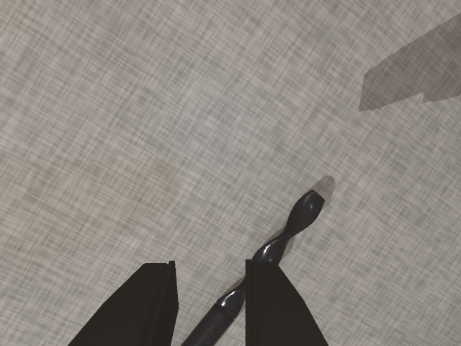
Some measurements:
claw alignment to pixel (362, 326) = 7.6 cm right, 10.1 cm down
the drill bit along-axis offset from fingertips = 8.6 cm
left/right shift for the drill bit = 1.9 cm right
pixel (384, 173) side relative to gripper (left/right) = Right
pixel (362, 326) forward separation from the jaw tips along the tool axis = 9.9 cm
